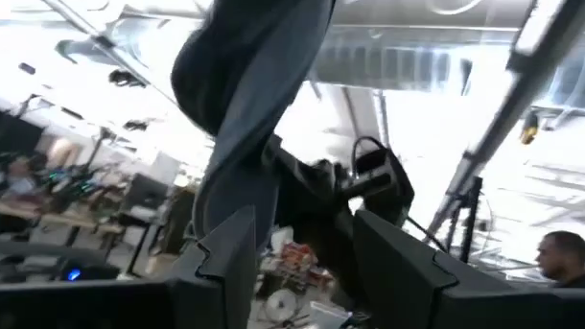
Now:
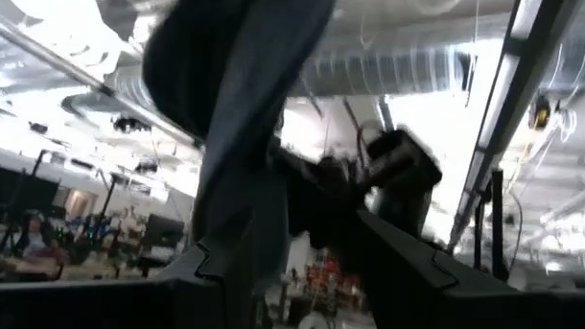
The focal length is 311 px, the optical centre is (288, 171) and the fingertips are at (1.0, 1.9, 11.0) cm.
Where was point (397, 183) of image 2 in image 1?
[374, 196]
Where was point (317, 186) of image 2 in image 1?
[307, 186]
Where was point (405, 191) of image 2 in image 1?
[381, 205]
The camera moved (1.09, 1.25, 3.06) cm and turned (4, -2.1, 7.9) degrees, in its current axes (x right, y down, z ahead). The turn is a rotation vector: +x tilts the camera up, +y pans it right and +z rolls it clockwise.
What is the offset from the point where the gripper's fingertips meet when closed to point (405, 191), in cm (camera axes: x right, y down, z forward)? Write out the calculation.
Same point in image 1: (381, 205)
Lens distortion: too large to triangulate
Depth by eye ≈ 26.3 cm
Right of the camera = (x − centre x) × depth ÷ focal length = (405 − 288) × 26.3 ÷ 311 = 9.9 cm
Down from the camera = (y − centre y) × depth ÷ focal length = (191 − 171) × 26.3 ÷ 311 = 1.7 cm
Offset = (right, down, depth) − fingertips = (9.9, 1.7, 26.3) − (1.0, 1.9, 11.0) = (8.9, -0.2, 15.3) cm
If I closed now, would that point be between the fingertips? no
